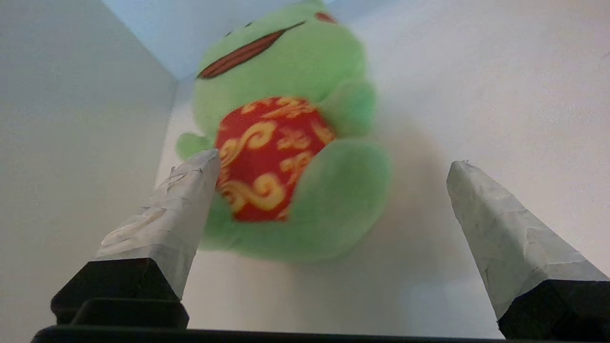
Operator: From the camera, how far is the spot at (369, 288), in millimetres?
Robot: About 151mm
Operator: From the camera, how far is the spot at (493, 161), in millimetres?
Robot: About 156mm
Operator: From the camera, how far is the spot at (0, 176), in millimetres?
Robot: About 182mm
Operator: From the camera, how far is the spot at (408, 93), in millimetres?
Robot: About 204mm
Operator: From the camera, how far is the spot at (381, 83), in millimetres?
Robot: About 221mm
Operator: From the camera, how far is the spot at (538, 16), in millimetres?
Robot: About 188mm
